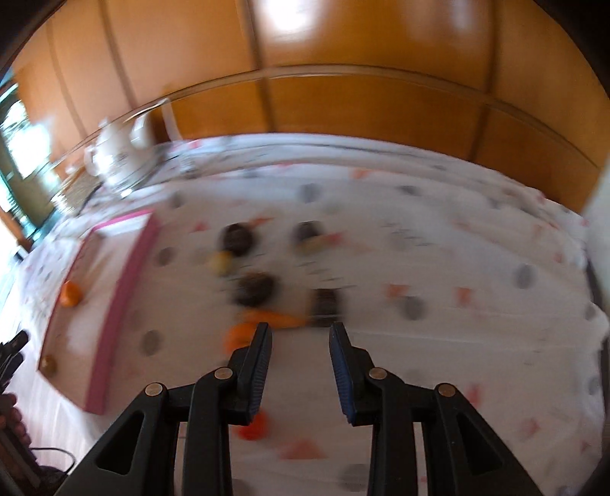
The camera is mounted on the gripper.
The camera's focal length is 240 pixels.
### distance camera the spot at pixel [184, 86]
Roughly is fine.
Roughly 34 cm from the viewpoint.

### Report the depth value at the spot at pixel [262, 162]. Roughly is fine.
Approximately 37 cm.

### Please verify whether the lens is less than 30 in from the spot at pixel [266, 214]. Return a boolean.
true

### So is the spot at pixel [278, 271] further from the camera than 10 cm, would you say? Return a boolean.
true

